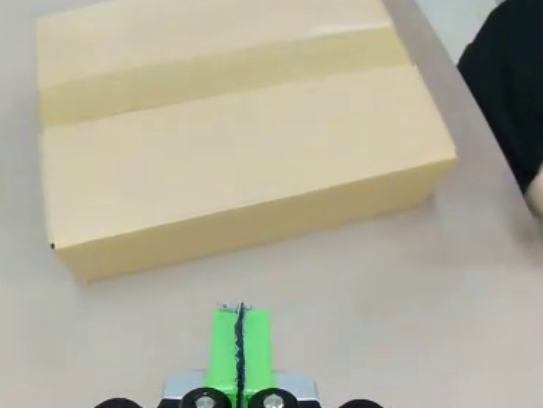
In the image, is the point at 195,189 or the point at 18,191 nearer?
the point at 195,189

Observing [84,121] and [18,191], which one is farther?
[18,191]

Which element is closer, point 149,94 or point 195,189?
point 195,189

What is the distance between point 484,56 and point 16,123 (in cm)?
62.3

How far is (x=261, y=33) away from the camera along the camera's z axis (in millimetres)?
473

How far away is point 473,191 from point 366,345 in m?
0.208

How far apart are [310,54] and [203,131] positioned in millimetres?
128

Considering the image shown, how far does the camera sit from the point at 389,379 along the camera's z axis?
1.499 ft

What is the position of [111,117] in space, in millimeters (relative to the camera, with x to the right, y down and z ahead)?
(-134, -73, 422)

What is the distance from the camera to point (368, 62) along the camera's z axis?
0.466 meters

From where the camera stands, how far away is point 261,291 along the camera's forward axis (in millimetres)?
482

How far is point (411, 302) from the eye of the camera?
1.604ft

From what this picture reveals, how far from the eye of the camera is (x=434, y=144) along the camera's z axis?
1.430ft

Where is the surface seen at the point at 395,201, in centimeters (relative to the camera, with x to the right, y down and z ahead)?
(11.9, -0.2, 49.1)

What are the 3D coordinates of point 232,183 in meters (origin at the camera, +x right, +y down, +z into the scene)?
(-0.030, -0.016, 0.406)

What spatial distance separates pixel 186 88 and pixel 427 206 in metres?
0.272

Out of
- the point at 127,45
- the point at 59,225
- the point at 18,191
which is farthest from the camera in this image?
the point at 18,191

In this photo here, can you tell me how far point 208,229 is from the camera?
422mm

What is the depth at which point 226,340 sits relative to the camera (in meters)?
0.129

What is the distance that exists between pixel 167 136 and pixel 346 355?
0.824 ft

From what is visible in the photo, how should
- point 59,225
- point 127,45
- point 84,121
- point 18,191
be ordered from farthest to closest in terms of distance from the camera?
1. point 18,191
2. point 127,45
3. point 84,121
4. point 59,225

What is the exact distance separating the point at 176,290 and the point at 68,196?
0.462 feet

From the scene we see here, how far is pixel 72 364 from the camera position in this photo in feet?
1.433
